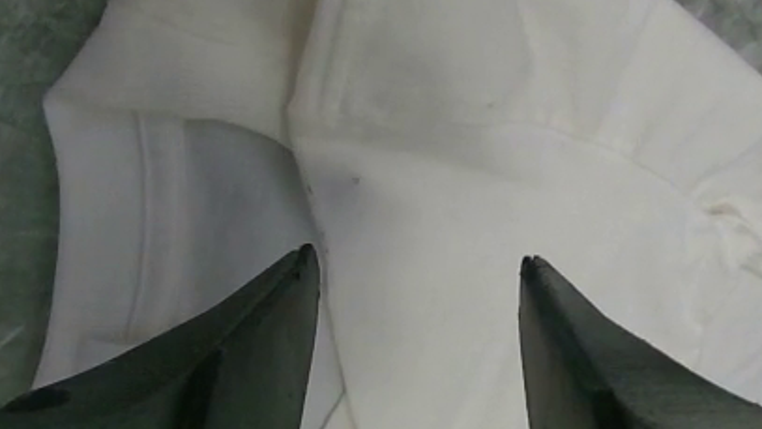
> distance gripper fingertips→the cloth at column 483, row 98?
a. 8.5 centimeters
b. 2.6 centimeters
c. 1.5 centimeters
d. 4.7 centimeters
a
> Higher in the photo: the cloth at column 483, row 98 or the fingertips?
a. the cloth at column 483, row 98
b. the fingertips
a
